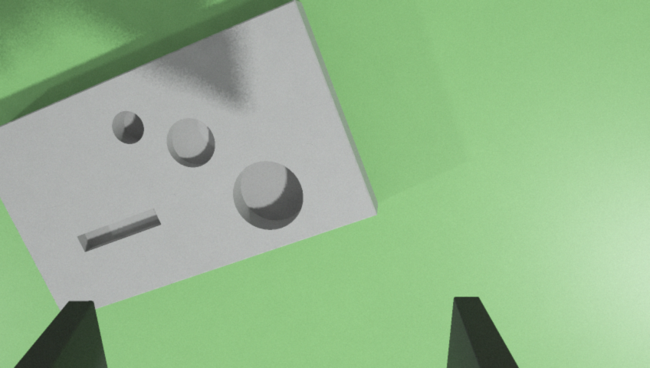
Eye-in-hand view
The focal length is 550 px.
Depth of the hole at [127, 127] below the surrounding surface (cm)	1.0
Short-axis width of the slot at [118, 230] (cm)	0.7
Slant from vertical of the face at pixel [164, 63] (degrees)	90
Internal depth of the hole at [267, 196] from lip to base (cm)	1.2
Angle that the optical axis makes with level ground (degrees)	74
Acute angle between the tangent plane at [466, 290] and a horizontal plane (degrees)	0
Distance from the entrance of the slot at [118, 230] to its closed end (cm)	0.5
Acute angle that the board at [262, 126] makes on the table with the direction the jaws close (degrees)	21
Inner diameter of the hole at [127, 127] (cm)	1.3
